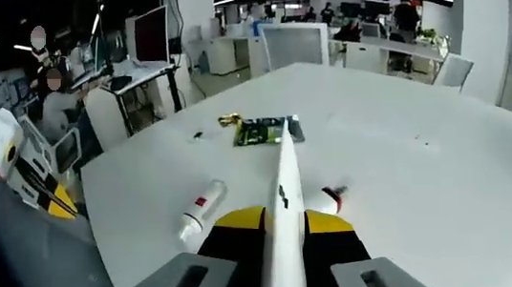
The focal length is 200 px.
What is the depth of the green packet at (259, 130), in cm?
48.1
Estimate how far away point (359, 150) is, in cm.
39.8
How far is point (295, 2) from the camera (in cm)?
523.1
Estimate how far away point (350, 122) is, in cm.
50.5
